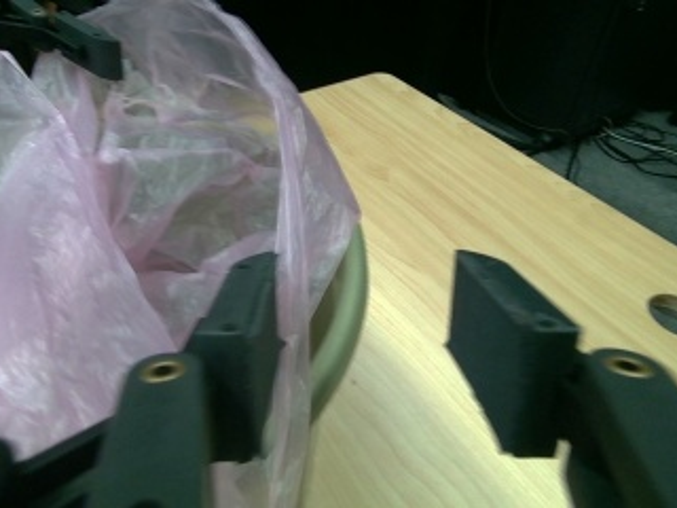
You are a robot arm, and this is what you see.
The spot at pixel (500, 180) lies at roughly 54.9 centimetres from the camera.
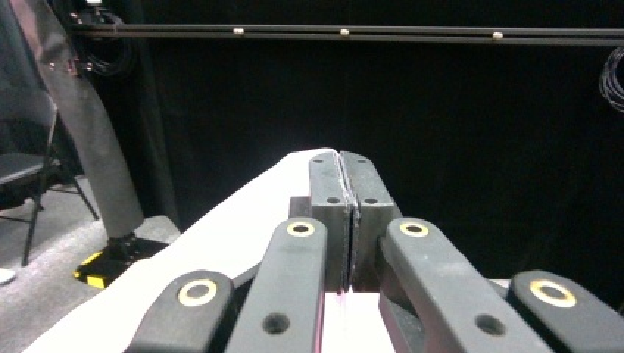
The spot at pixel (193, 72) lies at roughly 112.8 centimetres from the camera.
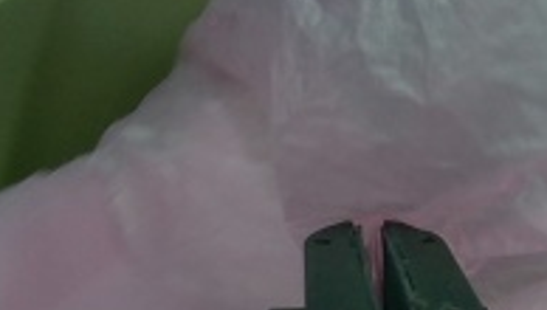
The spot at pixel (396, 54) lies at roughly 13.1 centimetres from the camera.
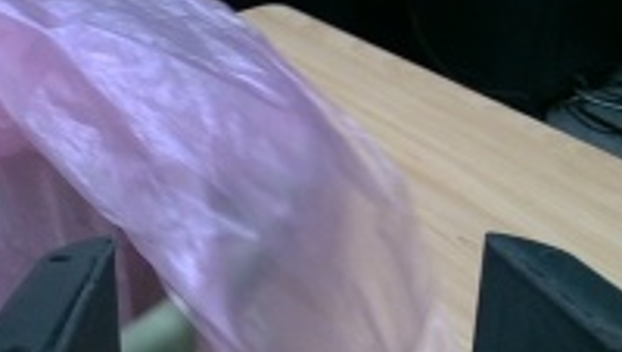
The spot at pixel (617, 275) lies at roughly 44.6 centimetres from the camera.
